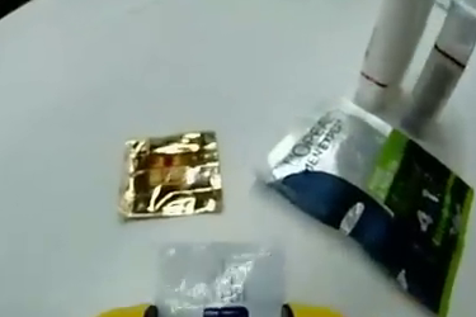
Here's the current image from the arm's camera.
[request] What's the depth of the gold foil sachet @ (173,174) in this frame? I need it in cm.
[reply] 17.1 centimeters.
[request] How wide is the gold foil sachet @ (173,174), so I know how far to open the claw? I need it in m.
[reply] Roughly 0.063 meters.
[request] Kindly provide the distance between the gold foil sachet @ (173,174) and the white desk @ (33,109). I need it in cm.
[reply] That's roughly 18.1 centimeters.
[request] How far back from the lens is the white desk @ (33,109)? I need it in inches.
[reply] Looks like 8.7 inches.
